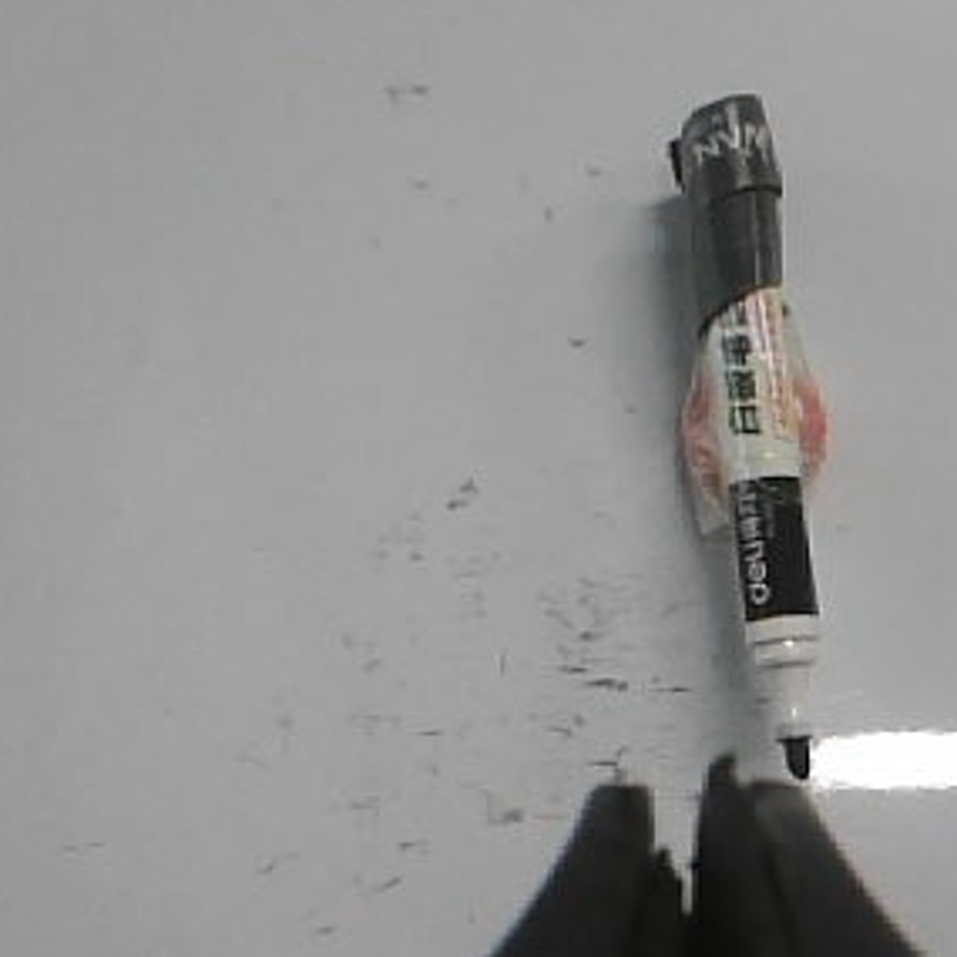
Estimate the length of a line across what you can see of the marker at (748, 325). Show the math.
Physical size: about 12.2 cm
Edges: (738, 95), (766, 702)
Size in pixels = sqrt((766 - 738)^2 + (702 - 95)^2) = 608 px
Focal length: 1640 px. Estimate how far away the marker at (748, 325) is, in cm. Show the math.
Depth = focal length * physical size / size in pixels = 1640 * 12.2 / 608 = 32.9 cm
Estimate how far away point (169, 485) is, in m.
0.35
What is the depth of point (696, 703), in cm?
33.7
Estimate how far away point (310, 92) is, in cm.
36.4
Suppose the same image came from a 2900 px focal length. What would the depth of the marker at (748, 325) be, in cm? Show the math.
Depth = focal length * physical size / size in pixels = 2900 * 12.2 / 608 = 58.2 cm
